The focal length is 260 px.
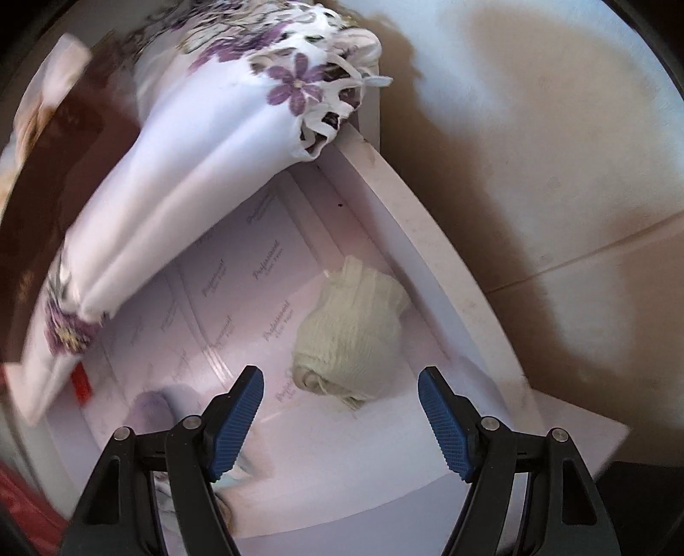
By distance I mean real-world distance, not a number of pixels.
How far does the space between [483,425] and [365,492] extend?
0.508 ft

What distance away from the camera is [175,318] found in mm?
208

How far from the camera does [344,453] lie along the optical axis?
175mm

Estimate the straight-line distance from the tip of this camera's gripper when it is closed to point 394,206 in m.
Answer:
0.087

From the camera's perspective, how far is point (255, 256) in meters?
0.206

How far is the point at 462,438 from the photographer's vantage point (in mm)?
65

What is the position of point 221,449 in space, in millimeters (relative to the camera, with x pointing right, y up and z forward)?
(-35, -47, 64)

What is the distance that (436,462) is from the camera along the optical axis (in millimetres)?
169

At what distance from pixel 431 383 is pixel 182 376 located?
0.208 meters

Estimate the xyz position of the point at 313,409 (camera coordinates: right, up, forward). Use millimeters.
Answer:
(-18, -85, 182)

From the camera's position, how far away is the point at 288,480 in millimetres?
175

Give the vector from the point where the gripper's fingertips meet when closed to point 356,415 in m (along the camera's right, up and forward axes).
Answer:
(0.013, -0.052, 0.049)

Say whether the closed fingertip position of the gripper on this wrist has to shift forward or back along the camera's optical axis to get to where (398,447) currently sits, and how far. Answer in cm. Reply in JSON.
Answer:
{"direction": "forward", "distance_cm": 4.3}

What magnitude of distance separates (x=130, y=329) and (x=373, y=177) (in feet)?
0.902

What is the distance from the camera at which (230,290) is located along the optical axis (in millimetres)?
204

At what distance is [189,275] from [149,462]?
189 millimetres

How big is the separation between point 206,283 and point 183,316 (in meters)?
0.038

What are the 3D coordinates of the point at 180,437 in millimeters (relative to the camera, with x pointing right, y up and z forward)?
(-47, -43, 60)

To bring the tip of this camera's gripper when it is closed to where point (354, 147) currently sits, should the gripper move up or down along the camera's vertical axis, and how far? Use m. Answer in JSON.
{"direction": "up", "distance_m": 0.122}

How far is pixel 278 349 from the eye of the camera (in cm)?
19.1

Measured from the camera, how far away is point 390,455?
0.563 feet

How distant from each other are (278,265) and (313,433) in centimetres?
13.2
